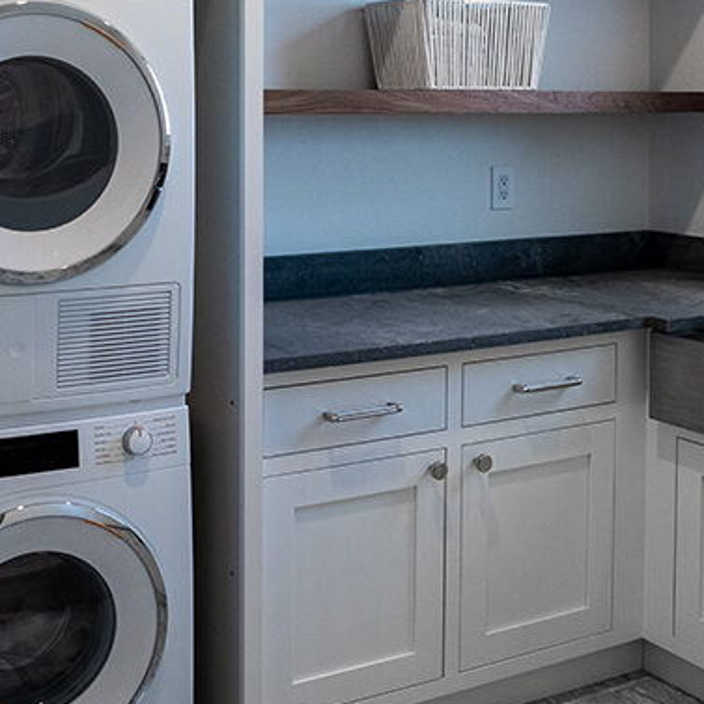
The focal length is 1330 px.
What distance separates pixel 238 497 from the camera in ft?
7.59

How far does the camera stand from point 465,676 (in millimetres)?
2732

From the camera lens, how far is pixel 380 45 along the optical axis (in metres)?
2.96

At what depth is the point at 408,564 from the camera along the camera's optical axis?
8.56ft

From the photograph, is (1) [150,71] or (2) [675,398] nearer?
(1) [150,71]

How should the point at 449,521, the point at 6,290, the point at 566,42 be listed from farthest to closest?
the point at 566,42, the point at 449,521, the point at 6,290

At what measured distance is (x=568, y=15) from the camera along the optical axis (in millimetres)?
3364

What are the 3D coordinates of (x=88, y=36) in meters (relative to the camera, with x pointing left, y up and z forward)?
(0.40, 0.47, 1.96)

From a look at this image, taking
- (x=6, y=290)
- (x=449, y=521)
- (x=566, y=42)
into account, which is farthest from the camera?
(x=566, y=42)

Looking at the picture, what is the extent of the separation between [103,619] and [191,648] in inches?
6.5

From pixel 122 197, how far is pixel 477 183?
1.41m

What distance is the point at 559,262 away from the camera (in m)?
3.42

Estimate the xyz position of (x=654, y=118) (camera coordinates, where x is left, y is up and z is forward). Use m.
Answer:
(-0.81, 0.63, 3.58)

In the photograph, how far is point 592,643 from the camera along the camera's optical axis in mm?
2917

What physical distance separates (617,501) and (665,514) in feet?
0.35

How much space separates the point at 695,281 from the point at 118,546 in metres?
1.81

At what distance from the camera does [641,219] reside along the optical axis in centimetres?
360

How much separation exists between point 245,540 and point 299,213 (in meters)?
0.94

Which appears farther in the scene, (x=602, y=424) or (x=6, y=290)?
(x=602, y=424)

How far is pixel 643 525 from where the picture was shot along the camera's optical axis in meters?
2.96

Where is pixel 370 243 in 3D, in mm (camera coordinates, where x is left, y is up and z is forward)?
(-43, 255, 3123)

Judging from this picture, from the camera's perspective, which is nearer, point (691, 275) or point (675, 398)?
point (675, 398)

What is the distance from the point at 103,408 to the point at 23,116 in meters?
0.48
